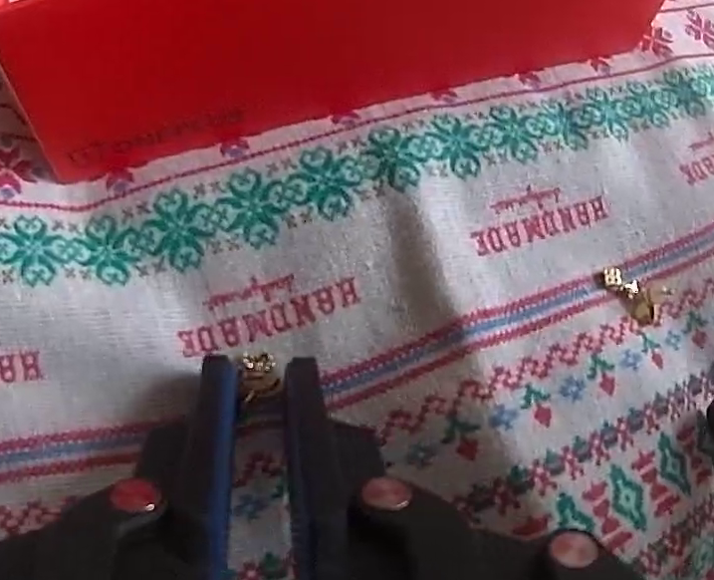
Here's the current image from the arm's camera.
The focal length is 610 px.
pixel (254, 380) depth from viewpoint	12.0 centimetres
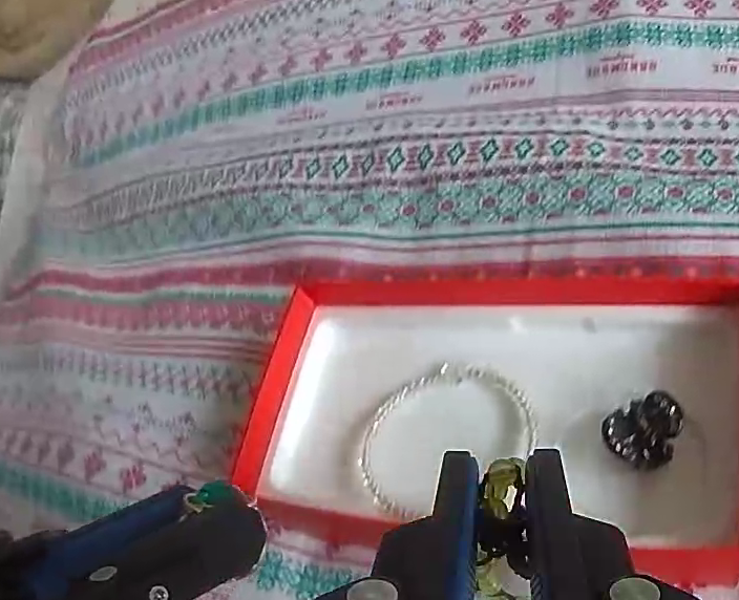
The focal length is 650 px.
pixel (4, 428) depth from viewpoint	39.0 centimetres
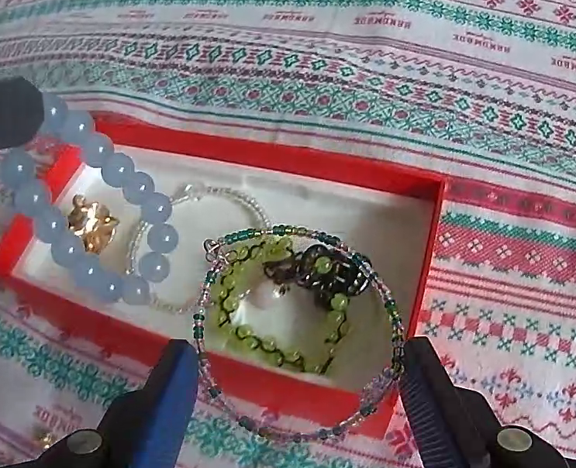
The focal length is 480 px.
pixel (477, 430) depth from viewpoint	7.7 centimetres
